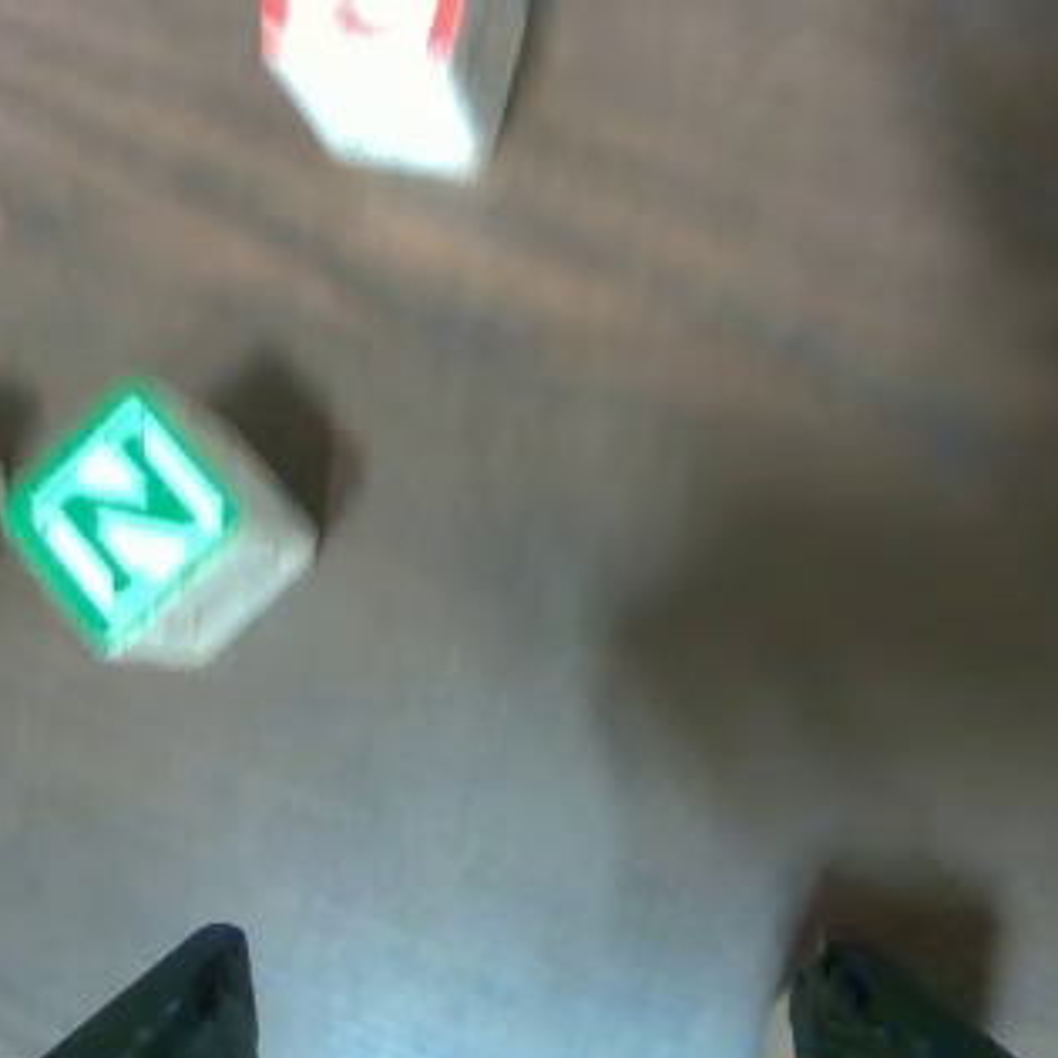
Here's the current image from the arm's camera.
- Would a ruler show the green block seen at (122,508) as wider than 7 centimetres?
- no
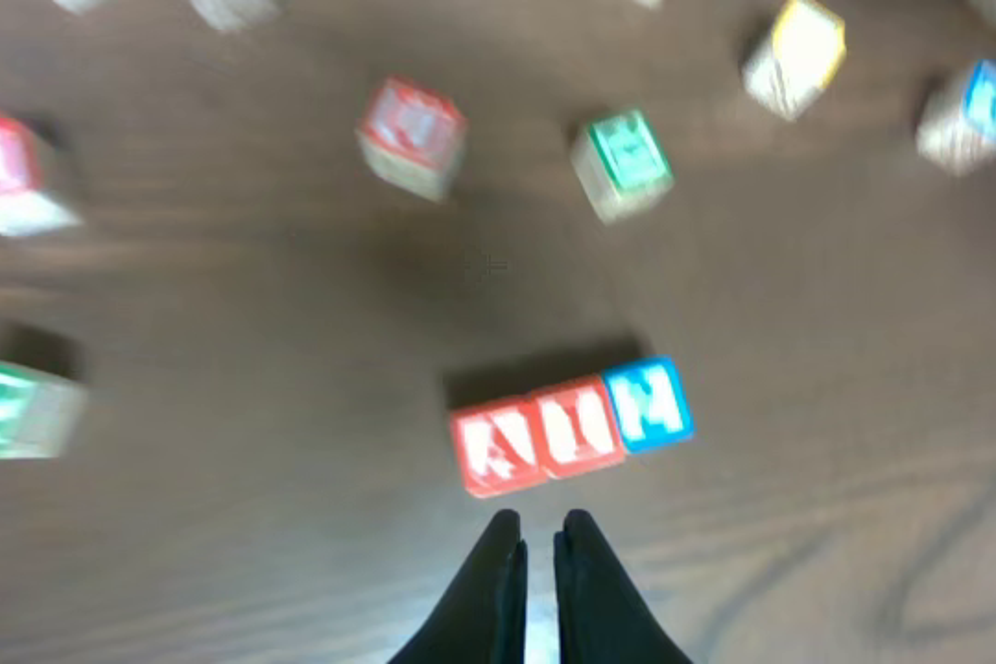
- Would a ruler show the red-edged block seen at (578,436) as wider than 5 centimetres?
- no
